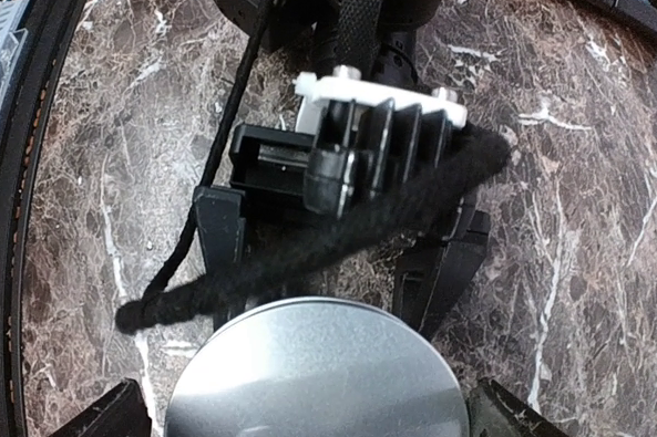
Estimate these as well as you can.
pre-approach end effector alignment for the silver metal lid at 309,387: right 0.001 m, up 0.007 m
